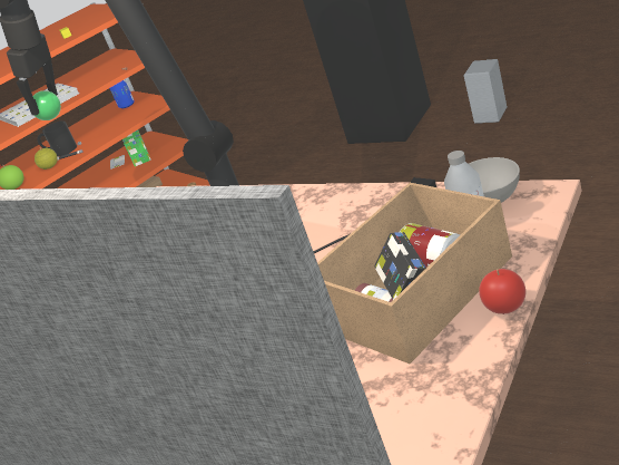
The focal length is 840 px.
[request] The ball near (47, 105): less than 1.5 metres from camera? Yes or no?
[reply] No
[request] Give the depth of the box near (399, 263) relative to the camera.
[reply] Roughly 1.34 metres
[request] is the camera less than 1.1 metres away from the spot at (197, 137)
Yes or no?
[reply] No
[request] At what distance from the camera does the spot at (128, 67) appear?
[reply] Roughly 2.79 metres
[request] Need depth of the spot at (347, 244) from the camera.
[reply] Roughly 1.46 metres
[request] Which lies at the greater depth: the spot at (154, 40) or the spot at (497, 215)?
[reply] The spot at (154, 40)
